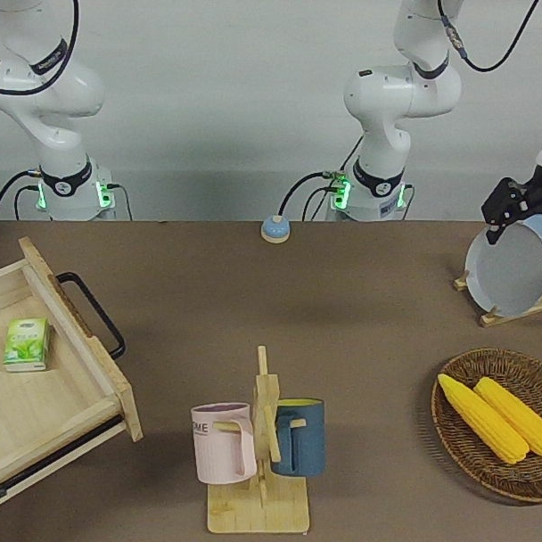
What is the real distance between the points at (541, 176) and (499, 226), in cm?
8.4
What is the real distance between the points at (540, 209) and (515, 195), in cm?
4.4
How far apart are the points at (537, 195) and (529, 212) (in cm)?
2.5
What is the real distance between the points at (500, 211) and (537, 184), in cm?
5.1
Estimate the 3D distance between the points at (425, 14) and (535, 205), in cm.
51.6
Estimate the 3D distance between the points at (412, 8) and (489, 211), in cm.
51.8
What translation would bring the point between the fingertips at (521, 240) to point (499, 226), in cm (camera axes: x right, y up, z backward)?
-5.3, 1.2, 4.2
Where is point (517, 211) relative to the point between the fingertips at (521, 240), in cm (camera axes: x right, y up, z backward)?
-3.8, 2.8, 6.1
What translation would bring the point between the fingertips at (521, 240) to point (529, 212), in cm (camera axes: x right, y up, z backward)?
-2.7, 2.5, 7.0
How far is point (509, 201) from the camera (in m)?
0.692
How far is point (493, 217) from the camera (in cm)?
71.8
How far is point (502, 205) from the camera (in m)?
0.698
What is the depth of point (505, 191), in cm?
69.3
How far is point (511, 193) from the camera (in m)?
0.682
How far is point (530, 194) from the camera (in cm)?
68.6
